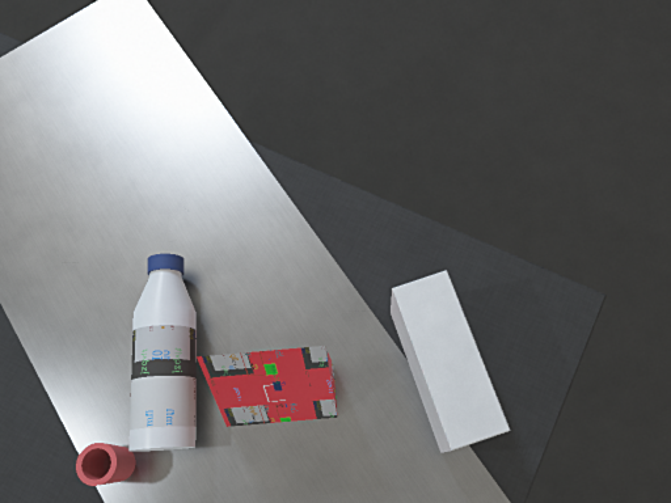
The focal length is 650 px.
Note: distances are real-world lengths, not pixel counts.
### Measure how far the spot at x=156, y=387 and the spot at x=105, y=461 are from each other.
approx. 86 millimeters

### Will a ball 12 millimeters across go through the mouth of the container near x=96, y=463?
yes

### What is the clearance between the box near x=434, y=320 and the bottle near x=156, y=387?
approx. 161 millimeters

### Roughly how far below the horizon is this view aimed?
approx. 72 degrees

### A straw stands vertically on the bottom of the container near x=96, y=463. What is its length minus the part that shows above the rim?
approx. 38 millimeters

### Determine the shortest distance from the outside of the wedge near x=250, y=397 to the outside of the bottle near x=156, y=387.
approx. 19 millimeters

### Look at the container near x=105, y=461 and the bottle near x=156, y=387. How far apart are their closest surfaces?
approx. 6 millimeters

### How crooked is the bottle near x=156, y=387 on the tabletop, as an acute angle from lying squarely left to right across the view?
approx. 86 degrees

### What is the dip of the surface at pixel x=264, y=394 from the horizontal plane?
approx. 65 degrees

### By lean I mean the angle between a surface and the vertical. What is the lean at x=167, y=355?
approx. 67 degrees

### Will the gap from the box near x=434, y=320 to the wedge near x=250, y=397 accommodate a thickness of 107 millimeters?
no

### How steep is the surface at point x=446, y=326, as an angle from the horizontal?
approx. 0 degrees

